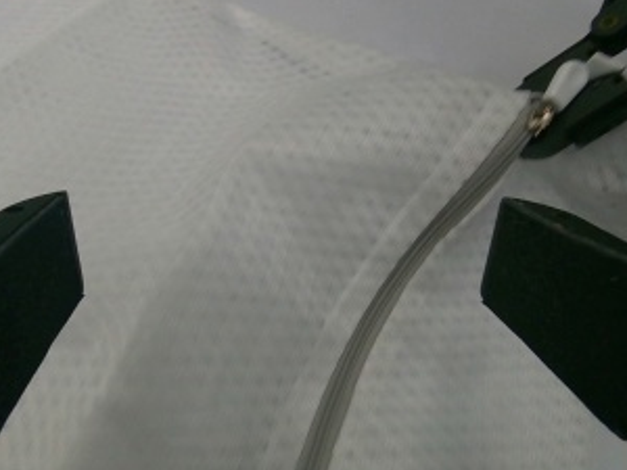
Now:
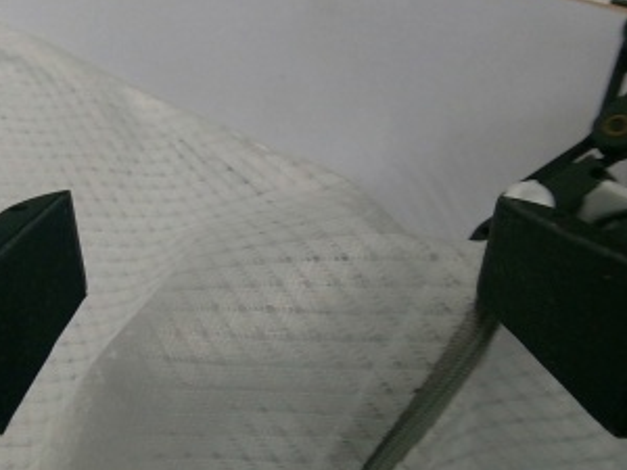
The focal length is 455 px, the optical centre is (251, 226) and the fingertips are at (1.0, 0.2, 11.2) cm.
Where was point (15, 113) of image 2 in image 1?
[131, 23]
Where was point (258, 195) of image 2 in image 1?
[325, 79]
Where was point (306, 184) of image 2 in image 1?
[366, 66]
